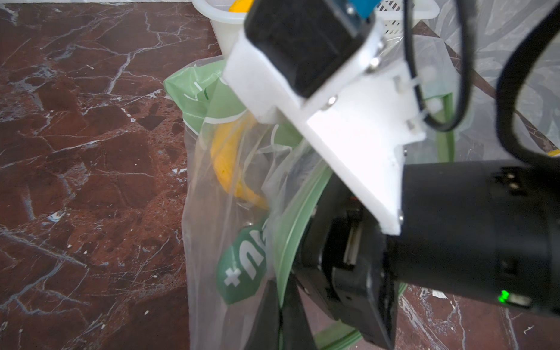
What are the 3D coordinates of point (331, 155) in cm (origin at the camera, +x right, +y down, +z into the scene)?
(1.8, -0.6, 6.9)

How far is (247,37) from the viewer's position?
0.205ft

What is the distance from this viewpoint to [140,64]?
0.296m

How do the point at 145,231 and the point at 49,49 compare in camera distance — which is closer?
the point at 145,231

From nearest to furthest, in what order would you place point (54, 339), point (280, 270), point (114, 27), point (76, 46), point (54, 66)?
point (280, 270) < point (54, 339) < point (54, 66) < point (76, 46) < point (114, 27)

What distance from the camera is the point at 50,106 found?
0.800ft

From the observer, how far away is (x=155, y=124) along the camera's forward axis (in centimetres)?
25.5

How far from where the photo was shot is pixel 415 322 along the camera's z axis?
19.9 cm

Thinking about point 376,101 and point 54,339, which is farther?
point 54,339

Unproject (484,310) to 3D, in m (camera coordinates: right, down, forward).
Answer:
(0.218, 0.135, 0.214)

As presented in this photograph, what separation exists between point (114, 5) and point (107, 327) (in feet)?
1.493

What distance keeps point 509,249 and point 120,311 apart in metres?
0.248

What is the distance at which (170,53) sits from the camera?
12.49 inches

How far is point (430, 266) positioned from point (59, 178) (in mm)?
316

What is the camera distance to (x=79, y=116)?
9.60 inches

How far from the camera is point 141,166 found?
0.228m

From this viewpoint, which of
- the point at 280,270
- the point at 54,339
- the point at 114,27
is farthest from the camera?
the point at 114,27

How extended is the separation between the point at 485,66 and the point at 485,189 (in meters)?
0.653

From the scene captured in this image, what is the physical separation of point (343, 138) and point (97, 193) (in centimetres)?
25.1

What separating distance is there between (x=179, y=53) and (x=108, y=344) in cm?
34.3

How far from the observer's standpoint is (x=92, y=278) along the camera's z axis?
177 mm

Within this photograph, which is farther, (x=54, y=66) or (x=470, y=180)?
(x=54, y=66)

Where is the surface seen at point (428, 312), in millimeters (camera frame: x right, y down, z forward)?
(150, 131, 205)
